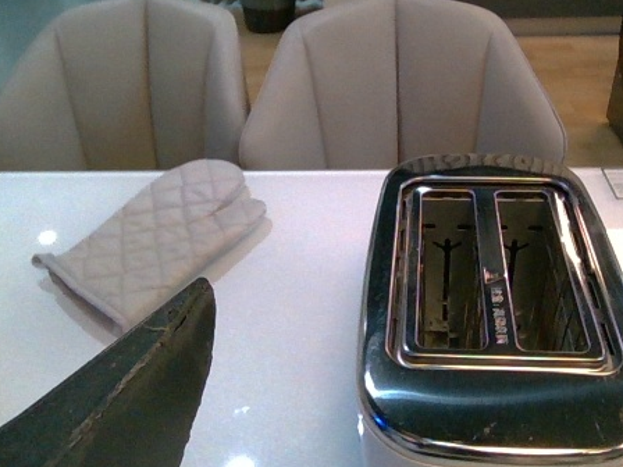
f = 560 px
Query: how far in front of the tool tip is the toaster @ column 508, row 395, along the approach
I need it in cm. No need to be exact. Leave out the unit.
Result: 9
